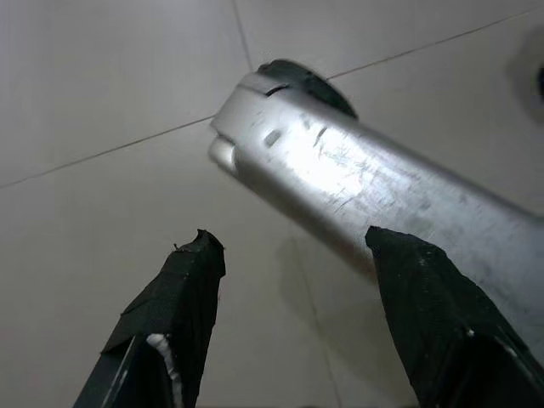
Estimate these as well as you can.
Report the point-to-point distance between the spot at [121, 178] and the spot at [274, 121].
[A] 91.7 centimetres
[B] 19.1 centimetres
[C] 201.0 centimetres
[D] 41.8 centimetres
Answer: [D] 41.8 centimetres
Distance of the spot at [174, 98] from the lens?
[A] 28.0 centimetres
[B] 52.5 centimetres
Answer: [B] 52.5 centimetres
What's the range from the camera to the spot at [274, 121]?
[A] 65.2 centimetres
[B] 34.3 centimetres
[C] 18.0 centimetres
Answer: [C] 18.0 centimetres
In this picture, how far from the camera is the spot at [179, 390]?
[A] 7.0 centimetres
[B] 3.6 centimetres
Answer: [A] 7.0 centimetres
